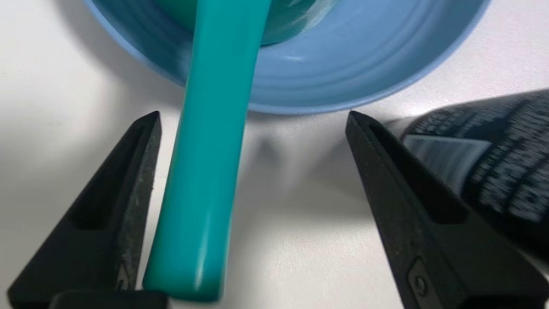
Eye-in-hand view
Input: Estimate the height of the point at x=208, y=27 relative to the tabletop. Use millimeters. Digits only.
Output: 73
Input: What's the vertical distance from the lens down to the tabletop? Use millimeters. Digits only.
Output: 167
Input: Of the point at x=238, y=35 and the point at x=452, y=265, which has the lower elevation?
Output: point at x=238, y=35
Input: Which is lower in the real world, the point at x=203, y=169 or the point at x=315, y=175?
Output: point at x=315, y=175
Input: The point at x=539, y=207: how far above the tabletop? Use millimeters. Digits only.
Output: 92
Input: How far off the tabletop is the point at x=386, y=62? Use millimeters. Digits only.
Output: 17
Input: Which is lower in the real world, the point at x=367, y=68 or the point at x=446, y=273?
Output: point at x=367, y=68
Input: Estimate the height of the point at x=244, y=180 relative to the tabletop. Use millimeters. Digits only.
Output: 0
